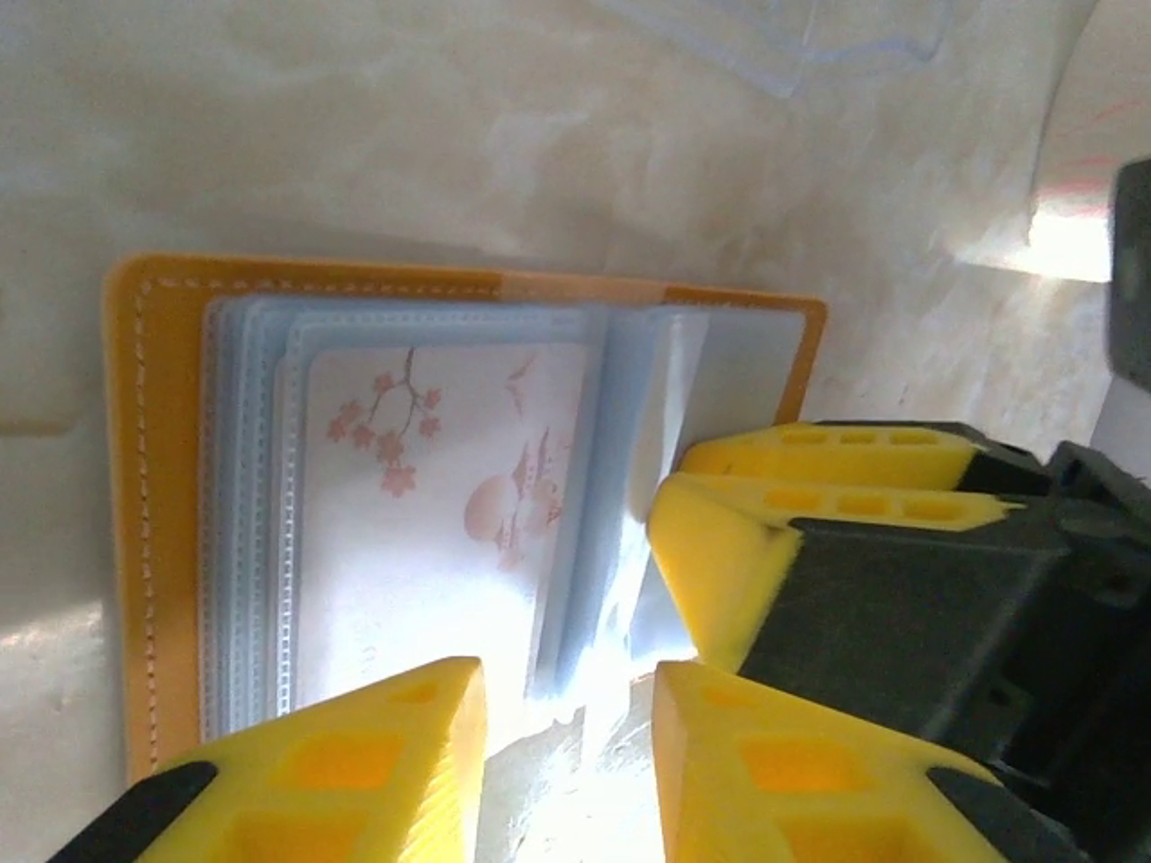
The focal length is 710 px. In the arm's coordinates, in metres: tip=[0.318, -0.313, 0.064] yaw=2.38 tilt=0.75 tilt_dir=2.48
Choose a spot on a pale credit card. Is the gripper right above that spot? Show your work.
Pale credit card: at (450, 522)
Spot straight below the gripper: (415, 575)
Gap right in the image ≈ 0.007 m
Gap up in the image ≈ 0.007 m
Image right, in the arm's axes = (cos(yaw), sin(yaw)) = (cos(2.38), sin(2.38)) = (-0.724, 0.690)
Image up, in the arm's axes = (-sin(yaw), cos(yaw)) = (-0.690, -0.724)
Move = gap right × image right + gap up × image up = 0.007 × (-0.724, 0.690) + 0.007 × (-0.690, -0.724) = (-0.010, 0.000) m
New position = tip + move = (0.318, -0.313) + (-0.010, 0.000) = (0.308, -0.313) m
Length of the move = √((-0.010)² + 0.000²) = 0.010 m
Lined up (within 0.02 m)? 0.010 < 0.02, so yes
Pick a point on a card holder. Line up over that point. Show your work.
Card holder: at (153, 540)
Spot straight below the gripper: (415, 575)
Gap right in the image ≈ -0.036 m
Gap up in the image ≈ 0.017 m
Image right, in the arm's axes = (cos(yaw), sin(yaw)) = (cos(2.38), sin(2.38)) = (-0.724, 0.690)
Image up, in the arm's axes = (-sin(yaw), cos(yaw)) = (-0.690, -0.724)
Move = gap right × image right + gap up × image up = -0.036 × (-0.724, 0.690) + 0.017 × (-0.690, -0.724) = (0.014, -0.037) m
New position = tip + move = (0.318, -0.313) + (0.014, -0.037) = (0.332, -0.350) m
Length of the move = √(0.014² + (-0.037)²) = 0.040 m
Lined up before the move (within 0.02 m)? 0.040 ≥ 0.02, so no
